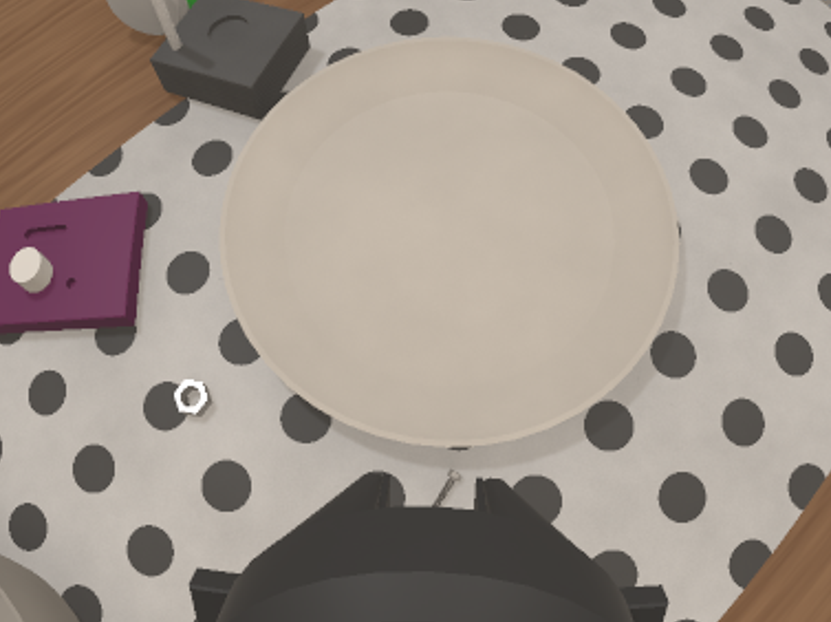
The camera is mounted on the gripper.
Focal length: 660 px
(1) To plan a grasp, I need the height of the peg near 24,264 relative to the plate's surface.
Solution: 0.4 inches.
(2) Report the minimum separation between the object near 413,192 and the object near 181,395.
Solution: 1.1 inches.
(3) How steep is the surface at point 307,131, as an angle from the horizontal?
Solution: 25 deg.
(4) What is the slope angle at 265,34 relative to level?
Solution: 0 deg.
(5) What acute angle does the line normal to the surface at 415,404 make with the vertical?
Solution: 26 deg.
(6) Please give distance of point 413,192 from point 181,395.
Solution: 5.1 inches.
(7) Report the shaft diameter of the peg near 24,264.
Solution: 0.7 inches.
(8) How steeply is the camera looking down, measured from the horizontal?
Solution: 69 deg.
